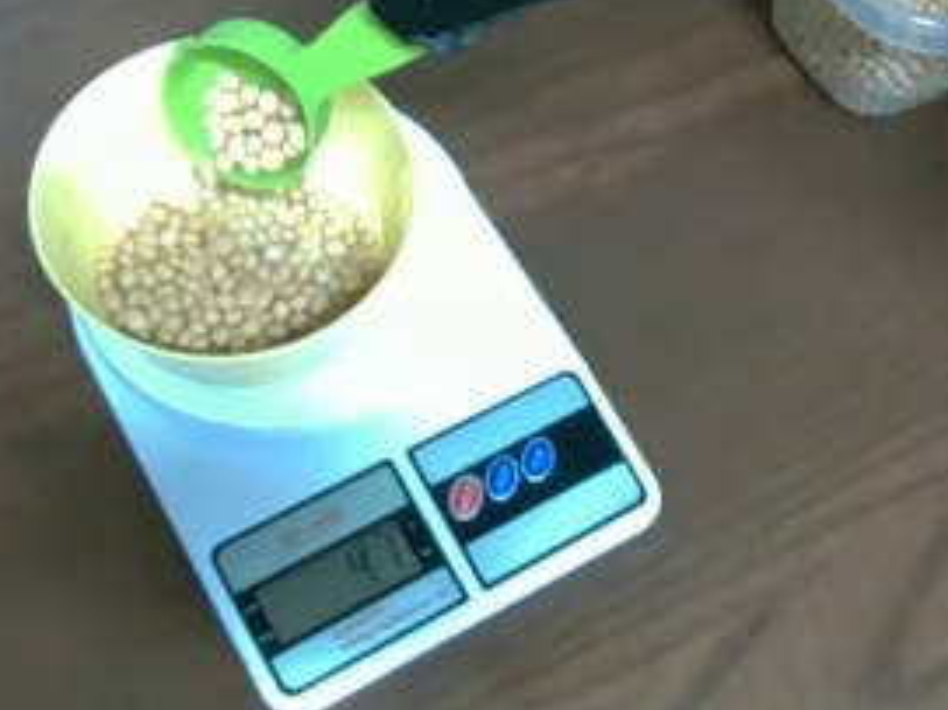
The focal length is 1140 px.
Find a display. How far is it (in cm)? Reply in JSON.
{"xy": [365, 564], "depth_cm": 37.4}
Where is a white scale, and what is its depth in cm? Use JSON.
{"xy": [390, 487], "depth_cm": 38.1}
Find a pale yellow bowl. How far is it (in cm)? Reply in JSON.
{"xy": [110, 162], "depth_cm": 37.4}
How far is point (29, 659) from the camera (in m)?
0.368
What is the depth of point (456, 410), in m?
0.394
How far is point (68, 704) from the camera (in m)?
0.364
